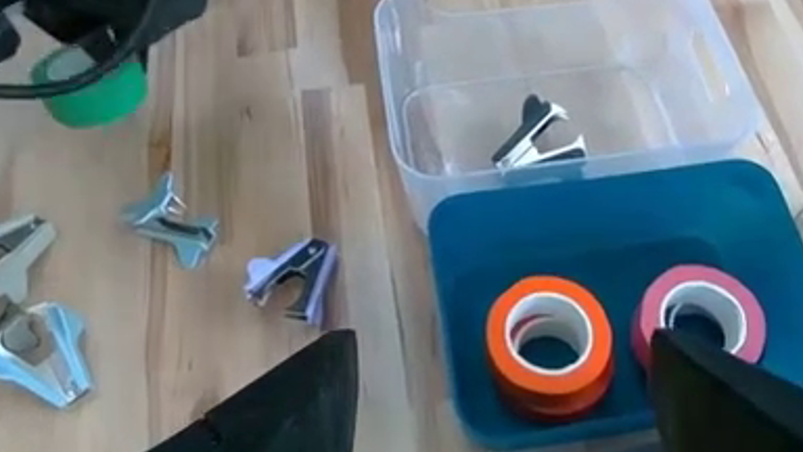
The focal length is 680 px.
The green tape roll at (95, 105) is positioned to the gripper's left.
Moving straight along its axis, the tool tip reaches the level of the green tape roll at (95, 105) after 35.2 cm.
